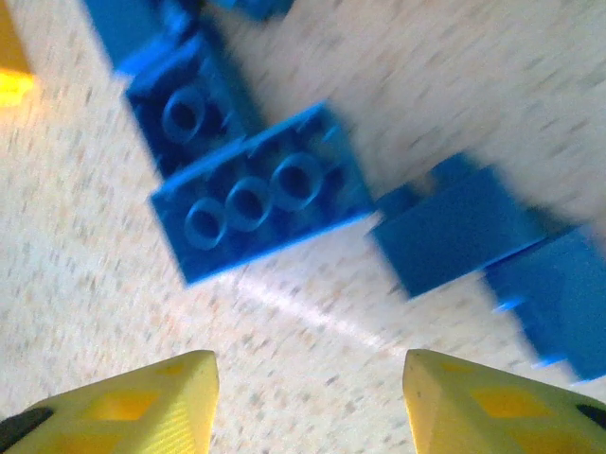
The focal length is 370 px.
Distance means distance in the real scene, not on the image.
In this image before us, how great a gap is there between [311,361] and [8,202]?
0.16 meters

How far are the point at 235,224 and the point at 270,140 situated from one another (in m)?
0.03

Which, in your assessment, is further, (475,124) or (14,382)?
(14,382)

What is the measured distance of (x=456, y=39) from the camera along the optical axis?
0.333 ft

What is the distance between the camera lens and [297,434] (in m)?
0.14

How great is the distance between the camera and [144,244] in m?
0.15

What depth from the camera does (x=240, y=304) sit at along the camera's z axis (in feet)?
0.46

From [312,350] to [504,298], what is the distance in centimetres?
7.2

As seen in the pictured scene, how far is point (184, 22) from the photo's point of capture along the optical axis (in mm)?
98

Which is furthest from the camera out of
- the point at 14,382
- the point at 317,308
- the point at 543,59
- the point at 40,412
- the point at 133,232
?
the point at 14,382

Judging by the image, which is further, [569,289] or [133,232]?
[133,232]

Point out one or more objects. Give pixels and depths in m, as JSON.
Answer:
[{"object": "blue plastic bricks", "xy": [260, 194], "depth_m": 0.105}]

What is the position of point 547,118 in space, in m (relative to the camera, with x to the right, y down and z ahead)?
(0.065, -0.030, 0.098)

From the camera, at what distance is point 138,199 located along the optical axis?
14.7 centimetres

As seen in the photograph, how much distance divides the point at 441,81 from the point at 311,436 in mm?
133

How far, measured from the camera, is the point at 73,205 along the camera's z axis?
0.523 feet

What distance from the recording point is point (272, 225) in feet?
0.35

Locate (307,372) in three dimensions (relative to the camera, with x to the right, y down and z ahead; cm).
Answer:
(0.1, 5.3, 13.7)
